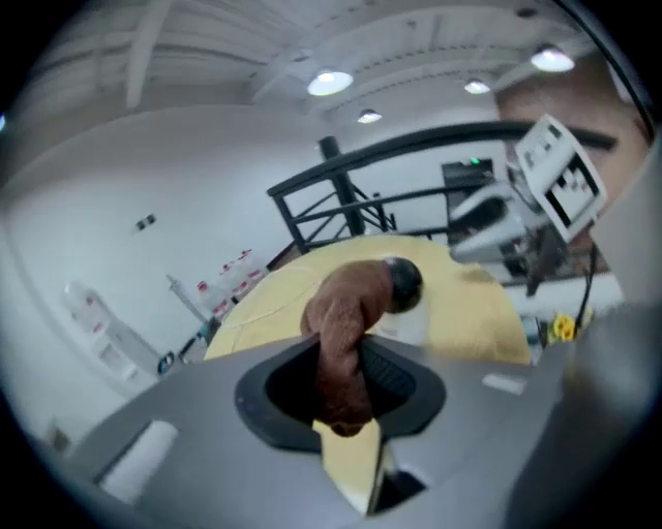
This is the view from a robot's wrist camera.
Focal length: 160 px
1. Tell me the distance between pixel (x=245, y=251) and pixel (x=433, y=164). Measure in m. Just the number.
5.39
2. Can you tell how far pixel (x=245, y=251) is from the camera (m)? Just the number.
1.76
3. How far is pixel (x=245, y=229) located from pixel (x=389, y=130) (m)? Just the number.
5.03
